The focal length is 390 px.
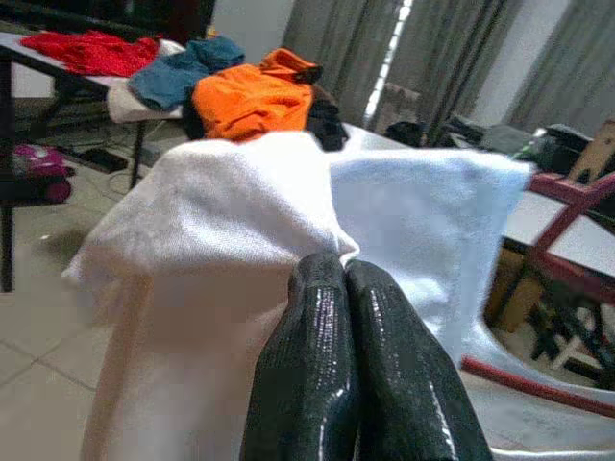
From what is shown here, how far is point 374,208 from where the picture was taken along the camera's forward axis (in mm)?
122

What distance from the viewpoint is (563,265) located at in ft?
0.447

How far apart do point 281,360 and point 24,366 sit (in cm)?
112.8

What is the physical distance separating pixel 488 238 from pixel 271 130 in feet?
2.198

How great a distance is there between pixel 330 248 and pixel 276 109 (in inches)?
28.13

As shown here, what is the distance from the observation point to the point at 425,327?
0.231 feet

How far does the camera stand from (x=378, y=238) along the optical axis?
124mm

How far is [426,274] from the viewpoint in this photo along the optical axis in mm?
125

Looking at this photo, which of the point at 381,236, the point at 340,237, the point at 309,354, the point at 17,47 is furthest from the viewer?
the point at 17,47

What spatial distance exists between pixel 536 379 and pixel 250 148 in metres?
0.162

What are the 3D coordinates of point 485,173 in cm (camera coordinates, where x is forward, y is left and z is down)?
(11.5, -5.2, -1.7)

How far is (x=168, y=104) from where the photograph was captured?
742 millimetres

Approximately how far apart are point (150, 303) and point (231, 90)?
2.316 ft

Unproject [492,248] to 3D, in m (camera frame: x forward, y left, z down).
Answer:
(0.119, -0.056, 0.005)

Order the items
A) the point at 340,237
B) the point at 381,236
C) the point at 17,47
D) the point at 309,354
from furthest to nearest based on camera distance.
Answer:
1. the point at 17,47
2. the point at 381,236
3. the point at 340,237
4. the point at 309,354

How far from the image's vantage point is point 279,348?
6.5cm

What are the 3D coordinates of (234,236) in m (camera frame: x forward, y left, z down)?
(0.108, 0.021, 0.001)

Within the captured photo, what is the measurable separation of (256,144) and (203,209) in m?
0.026

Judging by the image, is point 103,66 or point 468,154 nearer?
point 468,154

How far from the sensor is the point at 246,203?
108 mm

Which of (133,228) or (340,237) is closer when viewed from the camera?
(340,237)

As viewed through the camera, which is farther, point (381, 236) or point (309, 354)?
point (381, 236)

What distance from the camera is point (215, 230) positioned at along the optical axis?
110mm
